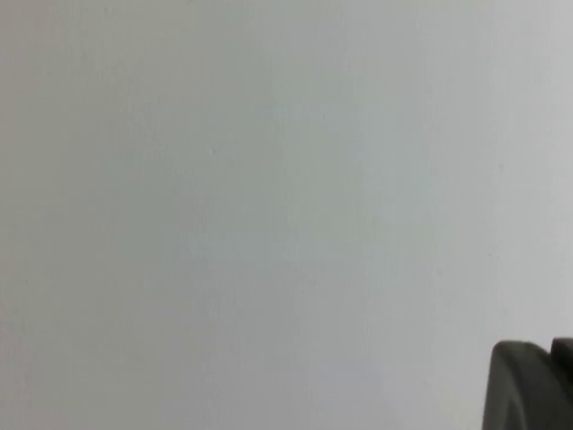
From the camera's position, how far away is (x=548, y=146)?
521mm

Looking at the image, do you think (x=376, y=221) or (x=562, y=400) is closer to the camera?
(x=562, y=400)

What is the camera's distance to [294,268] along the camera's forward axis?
513 millimetres

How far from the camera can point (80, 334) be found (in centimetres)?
48.5

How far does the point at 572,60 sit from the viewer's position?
0.509 metres

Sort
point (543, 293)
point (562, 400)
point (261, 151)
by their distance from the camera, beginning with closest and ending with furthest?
point (562, 400) → point (261, 151) → point (543, 293)

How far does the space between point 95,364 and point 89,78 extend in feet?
0.647

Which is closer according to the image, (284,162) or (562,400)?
(562,400)

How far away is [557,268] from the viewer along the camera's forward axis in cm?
55.1

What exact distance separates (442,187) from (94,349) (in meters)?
0.273

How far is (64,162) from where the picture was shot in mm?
455

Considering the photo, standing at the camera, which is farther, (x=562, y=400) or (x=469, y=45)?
(x=469, y=45)

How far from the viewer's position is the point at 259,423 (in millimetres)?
536

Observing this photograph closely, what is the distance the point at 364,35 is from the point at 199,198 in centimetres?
15.6

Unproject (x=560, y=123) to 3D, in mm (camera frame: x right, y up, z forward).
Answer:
(199, 67, 519)

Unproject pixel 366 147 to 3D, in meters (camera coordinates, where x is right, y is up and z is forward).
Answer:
(0.056, 0.047, 0.493)

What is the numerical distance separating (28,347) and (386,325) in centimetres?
25.8

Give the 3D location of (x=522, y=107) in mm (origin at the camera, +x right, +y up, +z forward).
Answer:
(169, 77, 509)

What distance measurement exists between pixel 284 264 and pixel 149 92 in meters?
0.155

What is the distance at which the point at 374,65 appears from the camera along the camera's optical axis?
18.86 inches

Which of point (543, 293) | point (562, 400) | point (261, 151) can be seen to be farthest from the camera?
point (543, 293)

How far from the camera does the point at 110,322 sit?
1.602 feet

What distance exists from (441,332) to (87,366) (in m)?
0.265
